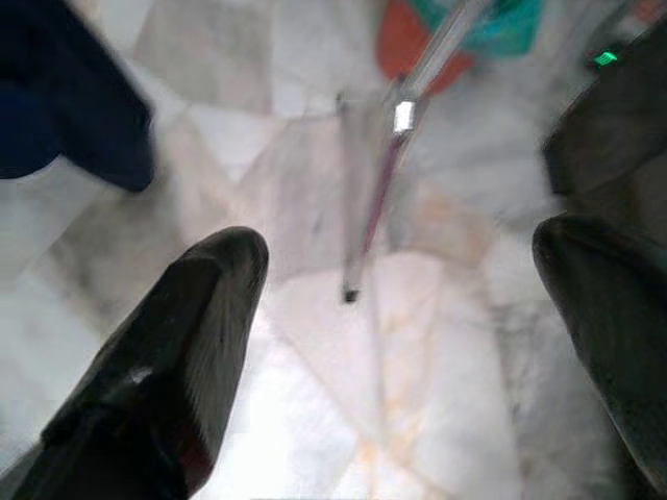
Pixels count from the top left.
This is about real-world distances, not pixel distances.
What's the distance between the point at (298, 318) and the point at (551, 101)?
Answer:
I get 776 mm.
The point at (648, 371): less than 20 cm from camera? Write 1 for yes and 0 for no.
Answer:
1
